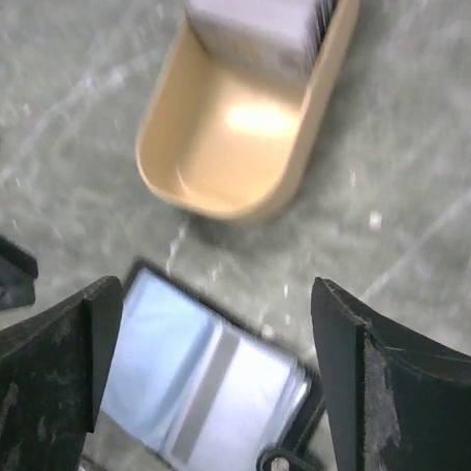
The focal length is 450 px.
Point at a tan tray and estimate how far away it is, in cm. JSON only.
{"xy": [228, 131], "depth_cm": 31.0}
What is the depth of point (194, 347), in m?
0.284
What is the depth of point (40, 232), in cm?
36.0
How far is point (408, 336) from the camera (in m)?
0.092
